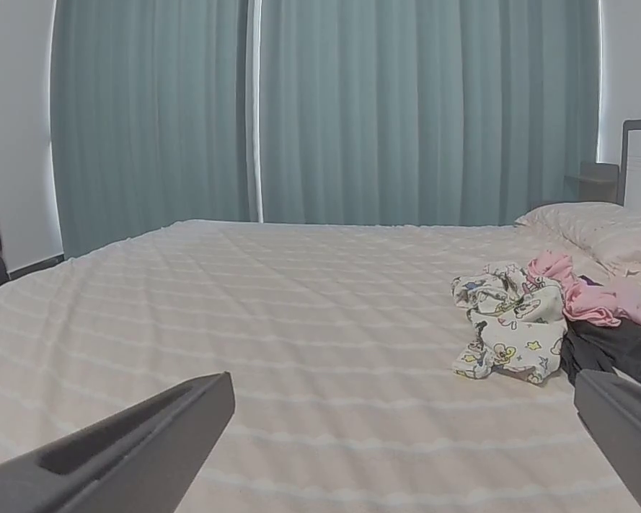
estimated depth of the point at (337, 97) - 1.76m.
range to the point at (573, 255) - 0.92m.
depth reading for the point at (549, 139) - 1.59m.
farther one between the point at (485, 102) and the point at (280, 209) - The point at (280, 209).
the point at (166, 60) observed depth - 1.93m.
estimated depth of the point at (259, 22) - 1.73m.
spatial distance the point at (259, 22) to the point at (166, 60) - 0.61m.
